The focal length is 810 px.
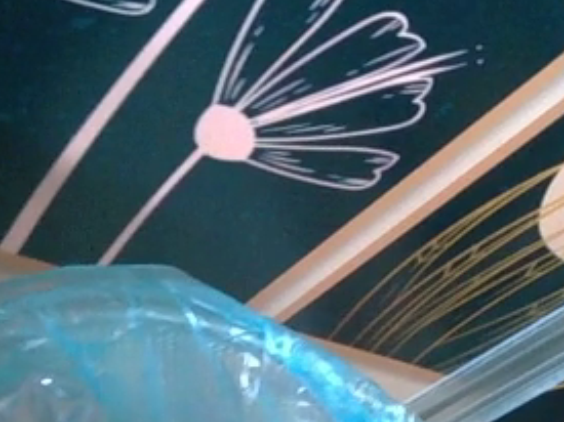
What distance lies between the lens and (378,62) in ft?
1.31

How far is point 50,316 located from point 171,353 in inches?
2.25

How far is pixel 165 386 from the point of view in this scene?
27.7 centimetres

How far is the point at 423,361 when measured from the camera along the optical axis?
0.68 meters

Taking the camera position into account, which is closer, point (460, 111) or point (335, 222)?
point (460, 111)

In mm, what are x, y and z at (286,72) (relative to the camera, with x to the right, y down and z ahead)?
(2, -66, 394)

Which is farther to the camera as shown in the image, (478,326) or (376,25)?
(478,326)

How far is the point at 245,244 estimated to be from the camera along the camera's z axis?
49.6 cm

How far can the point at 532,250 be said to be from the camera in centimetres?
57.2

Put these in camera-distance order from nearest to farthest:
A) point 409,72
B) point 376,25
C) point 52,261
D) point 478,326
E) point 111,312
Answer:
1. point 111,312
2. point 376,25
3. point 409,72
4. point 52,261
5. point 478,326

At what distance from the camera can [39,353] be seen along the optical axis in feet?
0.69

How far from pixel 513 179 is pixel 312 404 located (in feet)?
0.87

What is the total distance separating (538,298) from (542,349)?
0.06m

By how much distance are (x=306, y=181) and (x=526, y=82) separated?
0.13 meters

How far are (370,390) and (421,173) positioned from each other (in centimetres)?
21.1

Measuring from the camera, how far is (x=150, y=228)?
464mm

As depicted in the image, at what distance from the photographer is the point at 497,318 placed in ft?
2.12

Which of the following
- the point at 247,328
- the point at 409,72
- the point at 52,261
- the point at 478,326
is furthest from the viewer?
the point at 478,326

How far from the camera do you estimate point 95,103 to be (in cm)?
38.4

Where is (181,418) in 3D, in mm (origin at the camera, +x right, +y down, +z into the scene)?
(-36, 75, 288)

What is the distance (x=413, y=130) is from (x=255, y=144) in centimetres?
8.8

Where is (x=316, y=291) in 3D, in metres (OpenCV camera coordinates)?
(0.024, 0.056, 0.556)

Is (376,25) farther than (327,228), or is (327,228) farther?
(327,228)
